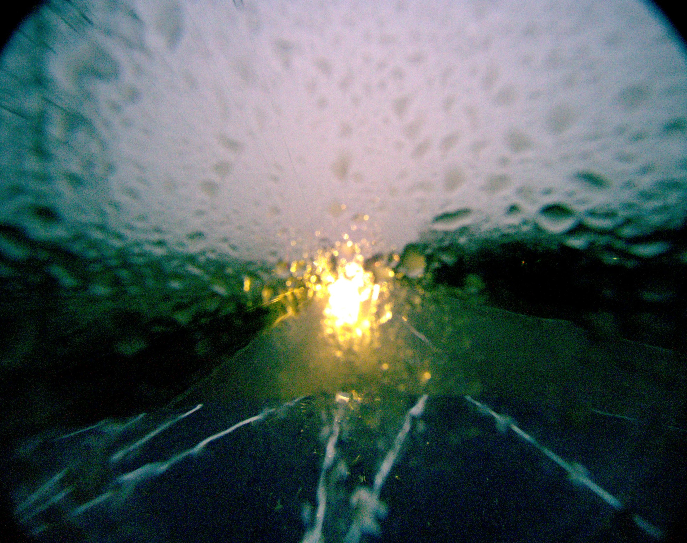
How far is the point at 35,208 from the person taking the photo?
321 inches

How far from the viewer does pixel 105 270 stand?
10.8 meters

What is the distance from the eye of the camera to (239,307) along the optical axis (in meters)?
7.50

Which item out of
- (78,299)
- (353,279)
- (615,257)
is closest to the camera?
(615,257)

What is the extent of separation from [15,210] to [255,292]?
321 inches

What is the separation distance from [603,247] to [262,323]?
1738 centimetres

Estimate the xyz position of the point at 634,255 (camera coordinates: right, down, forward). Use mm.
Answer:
(11716, -749, 9761)

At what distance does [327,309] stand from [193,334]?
662cm

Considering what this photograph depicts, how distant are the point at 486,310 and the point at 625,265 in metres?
7.27

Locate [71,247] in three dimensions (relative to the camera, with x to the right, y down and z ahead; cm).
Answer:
(-1222, -121, 1079)

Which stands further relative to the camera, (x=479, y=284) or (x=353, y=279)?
(x=353, y=279)

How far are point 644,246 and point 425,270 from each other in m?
20.8

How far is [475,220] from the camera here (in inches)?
1066

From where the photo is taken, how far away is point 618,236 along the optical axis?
12118mm

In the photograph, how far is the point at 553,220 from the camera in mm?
14228

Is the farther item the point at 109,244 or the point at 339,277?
the point at 339,277

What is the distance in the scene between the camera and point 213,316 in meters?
6.16

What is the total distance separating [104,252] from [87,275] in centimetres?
132

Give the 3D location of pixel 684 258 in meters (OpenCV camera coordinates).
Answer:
(12.13, -0.55, 8.62)

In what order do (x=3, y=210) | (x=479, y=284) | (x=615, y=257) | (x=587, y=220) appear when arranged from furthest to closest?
(x=479, y=284) → (x=587, y=220) → (x=615, y=257) → (x=3, y=210)

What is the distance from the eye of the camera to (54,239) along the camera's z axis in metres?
10.9

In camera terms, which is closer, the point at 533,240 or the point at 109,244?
the point at 109,244

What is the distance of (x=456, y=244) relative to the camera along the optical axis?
27052 mm
